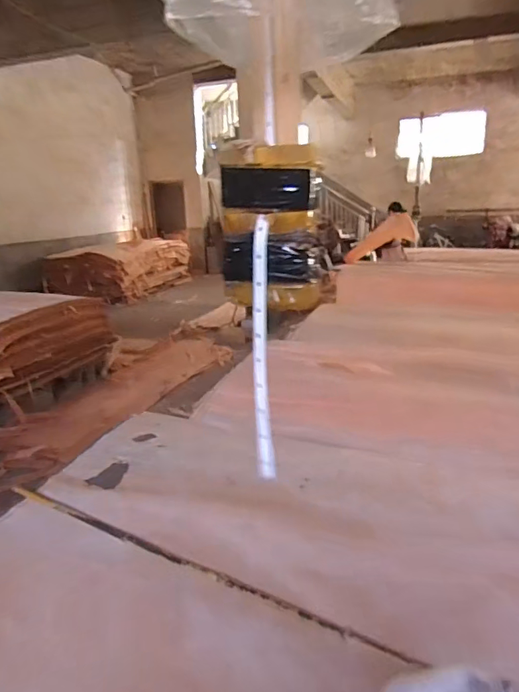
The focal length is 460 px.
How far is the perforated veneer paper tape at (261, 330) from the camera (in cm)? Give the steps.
Opposite edges: (257, 217), (266, 478)
Real span ≈ 32.3 cm
Apparent span = √((266 - 257)² + (478 - 217)²) = 261 px
Distance from the camera = focal length · real span / apparent span = 460 · 32.3 / 261 = 56.9 cm
